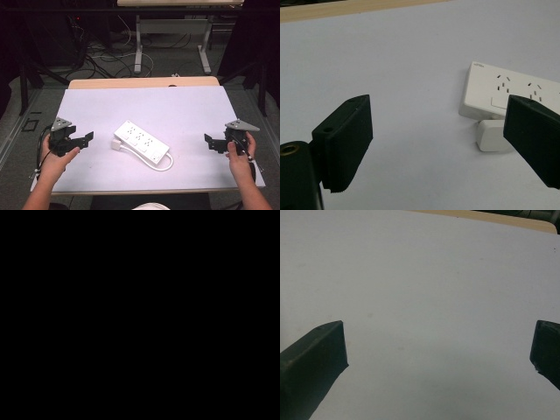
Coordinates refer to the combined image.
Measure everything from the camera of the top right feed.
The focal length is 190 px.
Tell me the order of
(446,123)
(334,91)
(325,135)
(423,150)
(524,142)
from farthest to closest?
(334,91) → (446,123) → (423,150) → (524,142) → (325,135)

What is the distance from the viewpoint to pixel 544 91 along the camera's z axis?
255mm

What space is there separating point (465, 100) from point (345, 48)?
21.9 cm

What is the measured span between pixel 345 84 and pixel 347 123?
21.8 cm

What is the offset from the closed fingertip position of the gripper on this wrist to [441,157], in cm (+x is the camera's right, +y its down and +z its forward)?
(1.2, 5.4, 10.9)

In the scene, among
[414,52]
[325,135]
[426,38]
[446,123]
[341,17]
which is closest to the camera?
[325,135]

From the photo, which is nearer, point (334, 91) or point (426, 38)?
point (334, 91)

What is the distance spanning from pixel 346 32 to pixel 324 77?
114 mm

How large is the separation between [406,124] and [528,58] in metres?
0.254

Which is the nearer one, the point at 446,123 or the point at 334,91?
the point at 446,123

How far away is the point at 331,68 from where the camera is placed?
11.63 inches

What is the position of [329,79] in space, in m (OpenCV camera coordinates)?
(-0.133, -0.038, 0.283)

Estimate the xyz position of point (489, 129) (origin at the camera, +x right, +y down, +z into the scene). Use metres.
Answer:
(0.076, 0.026, 0.206)

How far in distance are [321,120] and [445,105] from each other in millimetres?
162

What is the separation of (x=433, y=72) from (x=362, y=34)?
15.5 centimetres

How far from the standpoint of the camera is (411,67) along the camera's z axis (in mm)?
305

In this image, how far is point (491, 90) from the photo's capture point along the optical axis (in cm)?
25.2

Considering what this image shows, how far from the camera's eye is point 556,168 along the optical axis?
7.4 centimetres

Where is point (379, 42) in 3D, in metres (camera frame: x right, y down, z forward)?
(-0.072, -0.110, 0.337)

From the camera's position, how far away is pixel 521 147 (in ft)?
0.302

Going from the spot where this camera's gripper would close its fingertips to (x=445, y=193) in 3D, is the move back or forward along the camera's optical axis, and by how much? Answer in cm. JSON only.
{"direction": "forward", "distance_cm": 8.6}

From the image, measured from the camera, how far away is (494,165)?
21.8cm

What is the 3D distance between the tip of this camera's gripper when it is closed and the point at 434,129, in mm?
132

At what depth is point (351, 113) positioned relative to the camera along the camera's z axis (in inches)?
3.34

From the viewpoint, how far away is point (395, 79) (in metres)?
0.289

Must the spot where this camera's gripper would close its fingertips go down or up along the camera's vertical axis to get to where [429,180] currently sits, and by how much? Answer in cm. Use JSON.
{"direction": "down", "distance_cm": 7.5}
